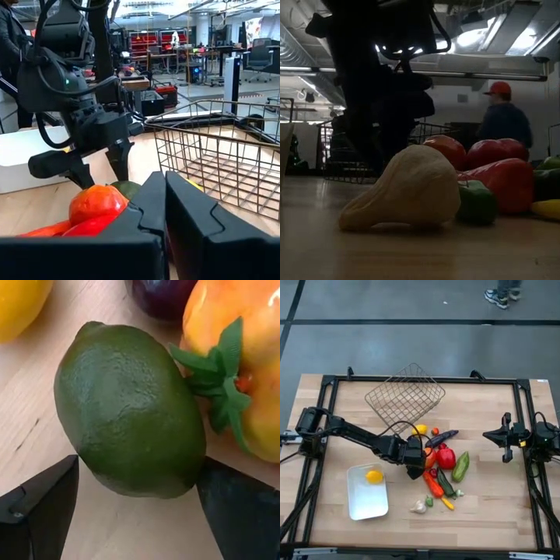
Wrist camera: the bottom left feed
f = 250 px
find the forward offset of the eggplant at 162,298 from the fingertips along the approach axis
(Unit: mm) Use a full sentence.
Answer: Projected onto the approach axis, the distance from the fingertips to the eggplant at 162,298 comes to 18 mm.
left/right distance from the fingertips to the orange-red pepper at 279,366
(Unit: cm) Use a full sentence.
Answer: Lining my fingers up with the orange-red pepper at 279,366 takes a sideways move of 3.7 cm to the right.
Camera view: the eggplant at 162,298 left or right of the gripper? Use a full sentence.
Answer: Compared with the jaws, the eggplant at 162,298 is off to the right.
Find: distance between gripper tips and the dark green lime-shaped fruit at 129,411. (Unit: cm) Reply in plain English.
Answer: Straight-line range from the fingertips to the dark green lime-shaped fruit at 129,411: 3.8 cm.
